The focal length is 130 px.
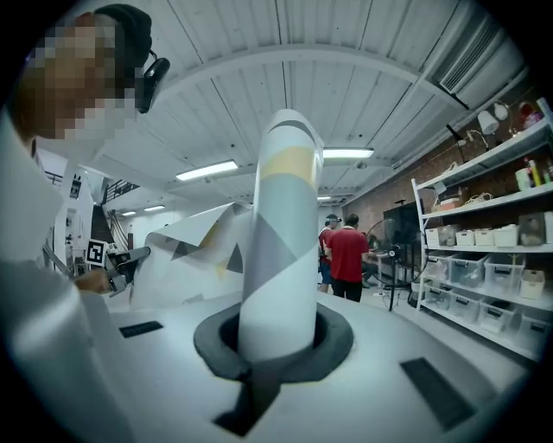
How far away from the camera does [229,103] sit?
3.932 feet

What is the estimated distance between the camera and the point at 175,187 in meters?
2.895

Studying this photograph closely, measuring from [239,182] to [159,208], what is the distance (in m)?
3.269

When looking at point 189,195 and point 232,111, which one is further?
point 189,195

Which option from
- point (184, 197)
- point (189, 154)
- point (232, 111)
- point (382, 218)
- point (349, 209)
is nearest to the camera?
point (232, 111)

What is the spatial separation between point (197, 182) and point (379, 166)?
4290 mm

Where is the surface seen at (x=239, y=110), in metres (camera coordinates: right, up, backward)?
(-0.471, 1.414, -1.327)

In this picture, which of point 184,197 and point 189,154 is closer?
point 189,154

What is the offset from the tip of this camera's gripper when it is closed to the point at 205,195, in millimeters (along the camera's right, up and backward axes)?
(-2477, 953, -4048)

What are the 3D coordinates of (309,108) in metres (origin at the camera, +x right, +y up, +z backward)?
(0.422, 1.458, -1.346)

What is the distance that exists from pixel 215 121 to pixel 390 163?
355.8cm

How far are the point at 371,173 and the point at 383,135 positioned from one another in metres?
1.680

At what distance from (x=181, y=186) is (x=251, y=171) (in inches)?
75.56

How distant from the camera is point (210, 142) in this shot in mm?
1836

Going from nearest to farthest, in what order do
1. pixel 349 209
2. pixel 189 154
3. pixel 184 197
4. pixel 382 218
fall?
pixel 189 154 < pixel 382 218 < pixel 184 197 < pixel 349 209

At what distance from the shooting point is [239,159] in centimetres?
243.9

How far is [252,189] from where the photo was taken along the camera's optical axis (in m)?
4.143

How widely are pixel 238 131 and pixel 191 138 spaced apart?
77.0cm

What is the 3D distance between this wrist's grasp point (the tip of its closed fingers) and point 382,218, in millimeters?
4053

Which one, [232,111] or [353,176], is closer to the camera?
[232,111]

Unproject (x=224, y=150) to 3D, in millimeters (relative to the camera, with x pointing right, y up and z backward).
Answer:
(-949, 1293, -2090)

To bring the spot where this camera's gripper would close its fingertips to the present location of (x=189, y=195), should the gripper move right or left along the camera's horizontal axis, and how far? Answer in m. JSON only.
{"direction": "left", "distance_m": 3.074}

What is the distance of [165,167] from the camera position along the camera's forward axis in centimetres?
222.4

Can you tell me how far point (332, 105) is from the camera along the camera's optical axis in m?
1.256

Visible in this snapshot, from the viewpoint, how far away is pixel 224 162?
1.825 meters

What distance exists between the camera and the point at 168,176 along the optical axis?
2608mm
